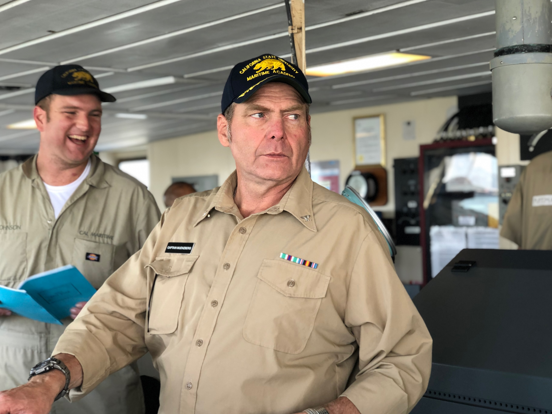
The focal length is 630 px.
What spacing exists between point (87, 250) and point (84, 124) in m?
0.47

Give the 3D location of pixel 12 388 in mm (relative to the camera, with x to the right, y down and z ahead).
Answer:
(-751, 516, 1794)

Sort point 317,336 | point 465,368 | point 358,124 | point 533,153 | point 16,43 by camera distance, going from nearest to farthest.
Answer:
point 317,336 < point 465,368 < point 16,43 < point 533,153 < point 358,124

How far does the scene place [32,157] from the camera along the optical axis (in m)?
2.49

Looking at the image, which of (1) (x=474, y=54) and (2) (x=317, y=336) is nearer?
(2) (x=317, y=336)

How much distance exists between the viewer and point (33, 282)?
1.95 m

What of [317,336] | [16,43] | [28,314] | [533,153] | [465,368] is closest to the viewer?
[317,336]

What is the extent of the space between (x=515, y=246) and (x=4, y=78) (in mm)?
3491

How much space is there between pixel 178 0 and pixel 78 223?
988 millimetres

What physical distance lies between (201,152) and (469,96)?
3.68 meters

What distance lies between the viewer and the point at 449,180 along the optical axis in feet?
17.7

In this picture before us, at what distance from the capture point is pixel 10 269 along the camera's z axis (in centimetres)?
229

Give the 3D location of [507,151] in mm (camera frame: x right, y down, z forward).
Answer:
(1807, -431, 4962)

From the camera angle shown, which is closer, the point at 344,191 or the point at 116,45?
the point at 344,191

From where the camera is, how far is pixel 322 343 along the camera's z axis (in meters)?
1.47

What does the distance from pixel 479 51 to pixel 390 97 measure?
1917 millimetres

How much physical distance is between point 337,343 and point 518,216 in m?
2.08

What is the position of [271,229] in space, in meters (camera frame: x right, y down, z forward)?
(-0.01, 0.06, 1.59)

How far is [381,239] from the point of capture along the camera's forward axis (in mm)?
1506

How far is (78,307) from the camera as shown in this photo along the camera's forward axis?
2.13 meters

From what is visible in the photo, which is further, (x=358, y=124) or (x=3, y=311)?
(x=358, y=124)

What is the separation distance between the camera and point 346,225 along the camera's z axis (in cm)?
151

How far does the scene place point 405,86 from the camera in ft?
16.4
